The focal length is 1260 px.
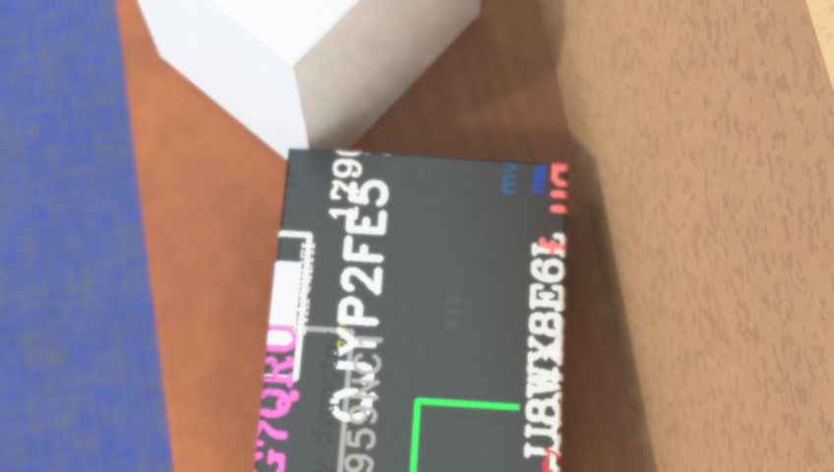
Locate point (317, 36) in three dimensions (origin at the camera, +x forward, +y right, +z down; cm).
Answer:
(27.7, -2.2, -4.4)

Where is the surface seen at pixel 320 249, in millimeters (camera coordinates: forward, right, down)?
(303, -23, 3)

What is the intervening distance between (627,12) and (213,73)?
0.381 ft

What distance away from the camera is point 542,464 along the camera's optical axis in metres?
0.286

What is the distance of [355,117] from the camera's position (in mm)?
331

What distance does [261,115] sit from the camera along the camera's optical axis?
32.6 cm

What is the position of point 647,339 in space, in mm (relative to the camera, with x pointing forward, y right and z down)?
(292, 53, 24)

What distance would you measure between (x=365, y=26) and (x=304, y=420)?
92 mm

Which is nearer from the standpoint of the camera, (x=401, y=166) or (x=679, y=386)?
(x=679, y=386)

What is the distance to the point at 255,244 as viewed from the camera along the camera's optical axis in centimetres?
33.6

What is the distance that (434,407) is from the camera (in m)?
0.290

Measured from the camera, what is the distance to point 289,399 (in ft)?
0.954

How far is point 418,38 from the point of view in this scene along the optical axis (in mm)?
330

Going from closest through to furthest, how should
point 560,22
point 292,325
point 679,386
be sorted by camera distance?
point 679,386 < point 292,325 < point 560,22

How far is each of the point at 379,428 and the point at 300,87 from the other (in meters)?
0.080

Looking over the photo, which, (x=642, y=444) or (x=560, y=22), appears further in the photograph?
(x=560, y=22)

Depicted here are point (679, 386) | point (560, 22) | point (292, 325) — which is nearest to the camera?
point (679, 386)

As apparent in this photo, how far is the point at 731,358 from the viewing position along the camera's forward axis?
228 millimetres

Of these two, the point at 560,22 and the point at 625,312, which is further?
the point at 560,22

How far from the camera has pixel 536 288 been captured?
300 mm

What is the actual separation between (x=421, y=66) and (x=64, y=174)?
815mm

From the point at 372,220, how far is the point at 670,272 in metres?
0.078

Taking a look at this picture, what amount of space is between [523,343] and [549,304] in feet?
0.038
